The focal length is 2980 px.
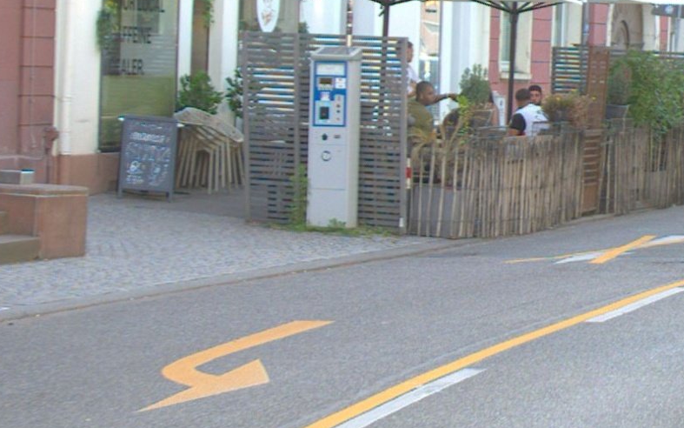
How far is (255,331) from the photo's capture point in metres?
17.5

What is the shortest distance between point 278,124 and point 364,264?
14.4 feet

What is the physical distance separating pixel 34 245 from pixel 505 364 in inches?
275

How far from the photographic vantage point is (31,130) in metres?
28.3

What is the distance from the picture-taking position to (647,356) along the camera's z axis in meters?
15.8

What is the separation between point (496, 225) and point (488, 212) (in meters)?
0.19

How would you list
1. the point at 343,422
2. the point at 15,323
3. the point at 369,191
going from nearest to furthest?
the point at 343,422 → the point at 15,323 → the point at 369,191

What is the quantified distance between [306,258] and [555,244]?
11.5ft

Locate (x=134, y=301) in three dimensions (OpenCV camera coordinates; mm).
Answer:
(-1378, 577, 19857)

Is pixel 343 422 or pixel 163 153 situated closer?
pixel 343 422

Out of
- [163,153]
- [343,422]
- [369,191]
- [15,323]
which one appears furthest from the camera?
[163,153]

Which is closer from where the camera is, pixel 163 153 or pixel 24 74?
pixel 24 74

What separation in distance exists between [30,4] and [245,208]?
2986 mm

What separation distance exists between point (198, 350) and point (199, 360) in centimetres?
56

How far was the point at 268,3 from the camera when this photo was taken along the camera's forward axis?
34119 millimetres

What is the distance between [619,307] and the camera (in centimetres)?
1915

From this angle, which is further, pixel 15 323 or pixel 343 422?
pixel 15 323

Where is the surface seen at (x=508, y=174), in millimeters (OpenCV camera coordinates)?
(1568, -367, 28010)

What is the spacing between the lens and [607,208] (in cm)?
3153

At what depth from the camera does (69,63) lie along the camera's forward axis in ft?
94.8

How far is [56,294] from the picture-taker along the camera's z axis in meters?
20.1

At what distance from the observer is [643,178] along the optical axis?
108 feet

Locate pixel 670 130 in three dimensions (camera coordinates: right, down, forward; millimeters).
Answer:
(3748, -950, 33860)
